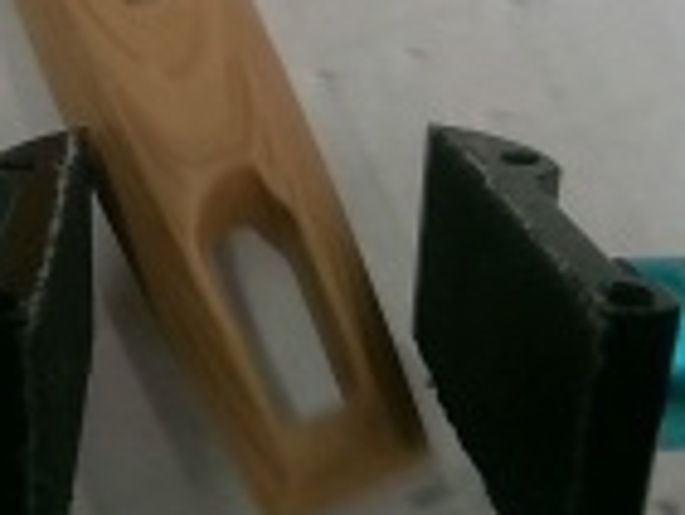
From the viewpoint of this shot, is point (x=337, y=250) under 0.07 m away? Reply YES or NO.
NO
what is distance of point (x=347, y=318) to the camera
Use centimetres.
Depth: 9.3 cm.
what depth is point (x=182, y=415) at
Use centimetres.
Around 10.9 cm.
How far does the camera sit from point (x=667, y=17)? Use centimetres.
Close to 13.4 cm.
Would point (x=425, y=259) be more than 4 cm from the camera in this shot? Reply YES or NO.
YES
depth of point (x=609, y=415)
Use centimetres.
Maybe 7.4 cm.
